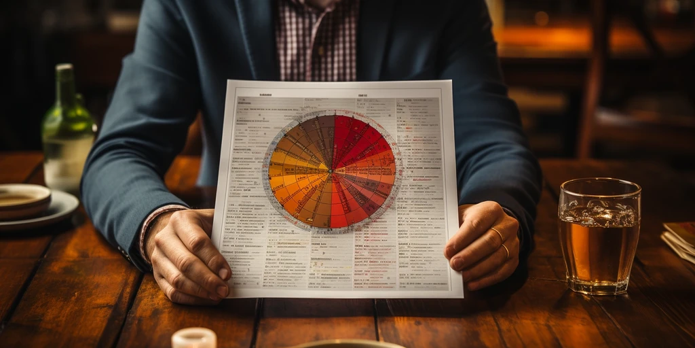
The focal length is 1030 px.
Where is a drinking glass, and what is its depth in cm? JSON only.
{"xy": [599, 233], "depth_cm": 102.5}
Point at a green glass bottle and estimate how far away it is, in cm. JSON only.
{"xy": [66, 135], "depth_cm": 136.4}
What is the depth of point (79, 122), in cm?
137.9
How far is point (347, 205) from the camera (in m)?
1.059
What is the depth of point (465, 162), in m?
1.297
